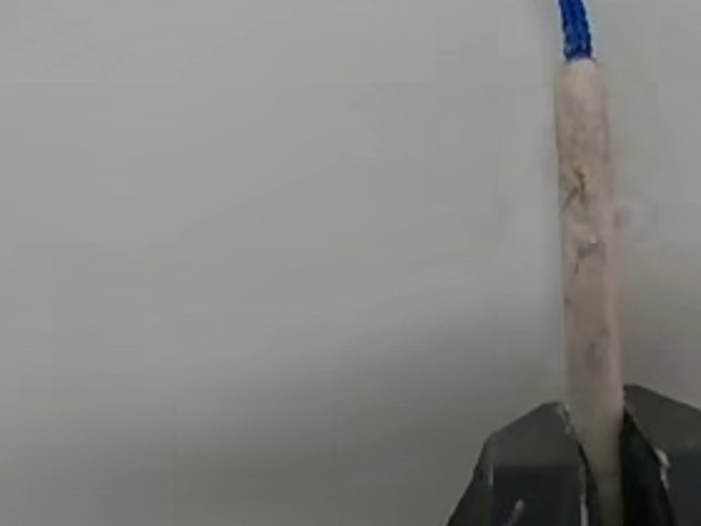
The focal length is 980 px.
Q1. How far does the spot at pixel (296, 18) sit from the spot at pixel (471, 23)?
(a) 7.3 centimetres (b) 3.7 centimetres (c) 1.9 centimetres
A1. (c) 1.9 centimetres

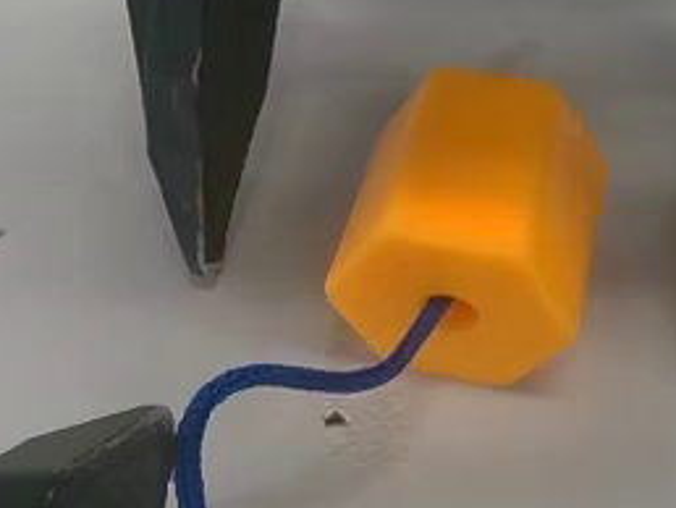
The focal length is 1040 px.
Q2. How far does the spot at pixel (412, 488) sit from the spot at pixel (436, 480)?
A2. 0.3 centimetres

